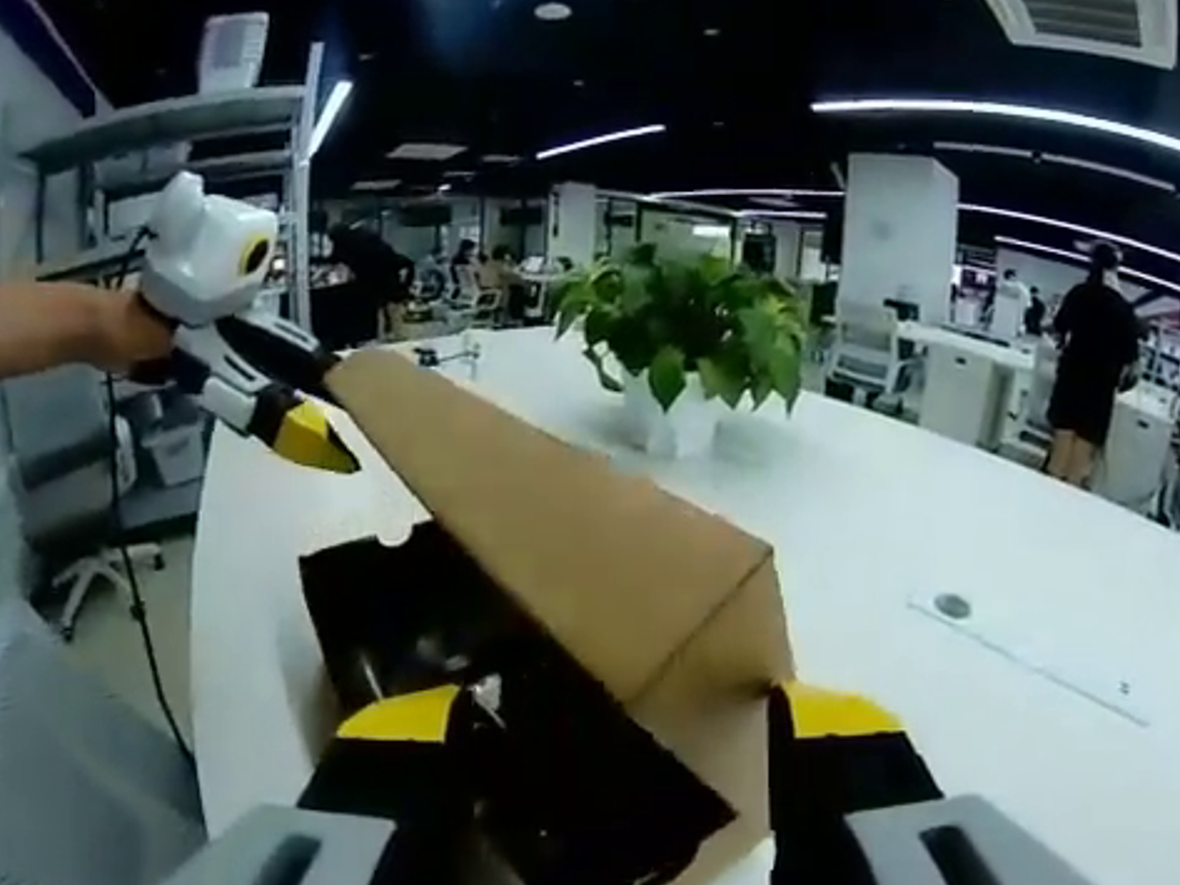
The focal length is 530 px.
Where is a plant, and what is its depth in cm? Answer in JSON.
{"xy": [672, 320], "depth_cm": 63.1}
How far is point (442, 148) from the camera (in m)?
5.280
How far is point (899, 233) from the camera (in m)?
4.553
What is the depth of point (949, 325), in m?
4.424
